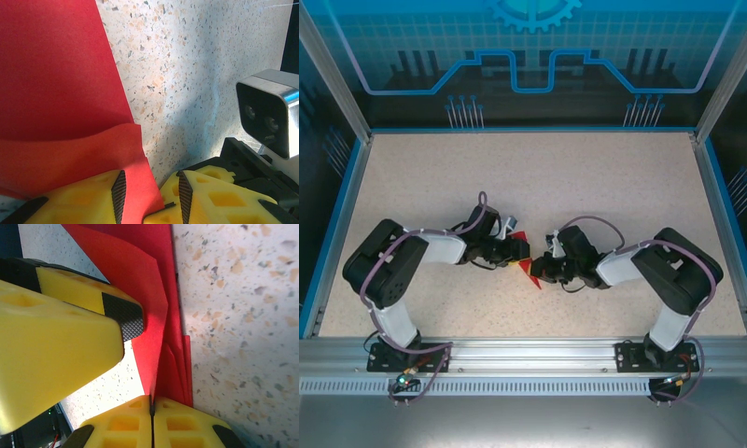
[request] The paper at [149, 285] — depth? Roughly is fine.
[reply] 8 centimetres
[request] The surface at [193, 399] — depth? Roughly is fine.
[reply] 8 centimetres
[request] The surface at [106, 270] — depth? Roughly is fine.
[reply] 10 centimetres
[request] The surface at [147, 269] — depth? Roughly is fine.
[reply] 8 centimetres
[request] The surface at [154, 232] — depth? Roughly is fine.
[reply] 8 centimetres
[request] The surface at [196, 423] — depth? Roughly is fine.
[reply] 6 centimetres
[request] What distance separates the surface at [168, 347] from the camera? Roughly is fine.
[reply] 8 centimetres
